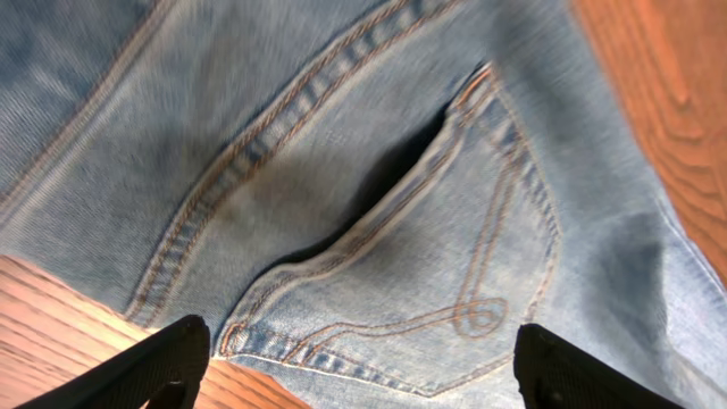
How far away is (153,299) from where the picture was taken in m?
0.169

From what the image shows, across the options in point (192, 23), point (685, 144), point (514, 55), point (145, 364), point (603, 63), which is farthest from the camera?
point (685, 144)

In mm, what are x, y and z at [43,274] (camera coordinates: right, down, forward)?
(-136, 29, 155)

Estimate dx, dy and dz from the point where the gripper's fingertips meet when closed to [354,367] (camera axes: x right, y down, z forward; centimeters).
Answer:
(-0.5, 6.0, 11.7)

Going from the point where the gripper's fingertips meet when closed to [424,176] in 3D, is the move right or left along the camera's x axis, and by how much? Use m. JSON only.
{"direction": "right", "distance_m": 0.032}

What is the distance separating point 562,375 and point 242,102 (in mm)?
148

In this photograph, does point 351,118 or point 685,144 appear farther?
point 685,144

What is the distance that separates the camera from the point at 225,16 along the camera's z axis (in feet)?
0.480

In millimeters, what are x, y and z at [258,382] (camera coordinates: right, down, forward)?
(-59, 98, 204)

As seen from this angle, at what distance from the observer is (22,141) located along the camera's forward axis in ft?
0.454

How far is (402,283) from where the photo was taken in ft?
0.677

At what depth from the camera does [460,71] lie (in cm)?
18.6

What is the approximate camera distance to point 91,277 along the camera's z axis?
15.9 centimetres

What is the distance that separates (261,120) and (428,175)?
88 mm

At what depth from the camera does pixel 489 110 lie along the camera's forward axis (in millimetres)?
197

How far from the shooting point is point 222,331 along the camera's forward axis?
0.182 meters

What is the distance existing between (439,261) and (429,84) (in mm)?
97

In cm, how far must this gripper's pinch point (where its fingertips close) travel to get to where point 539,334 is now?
4.3

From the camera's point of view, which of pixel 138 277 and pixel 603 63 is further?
pixel 603 63

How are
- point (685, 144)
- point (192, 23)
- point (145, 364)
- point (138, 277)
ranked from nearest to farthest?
point (145, 364)
point (192, 23)
point (138, 277)
point (685, 144)

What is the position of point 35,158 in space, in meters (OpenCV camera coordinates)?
(-0.127, -0.018, 0.141)

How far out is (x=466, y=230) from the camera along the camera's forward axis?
0.212 meters

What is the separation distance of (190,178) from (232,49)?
5.8cm

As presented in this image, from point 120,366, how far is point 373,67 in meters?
0.149

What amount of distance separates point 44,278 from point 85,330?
29 mm

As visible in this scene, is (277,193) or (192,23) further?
(277,193)

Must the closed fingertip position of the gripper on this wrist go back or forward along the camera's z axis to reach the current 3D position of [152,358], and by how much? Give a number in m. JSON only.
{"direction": "back", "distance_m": 0.024}
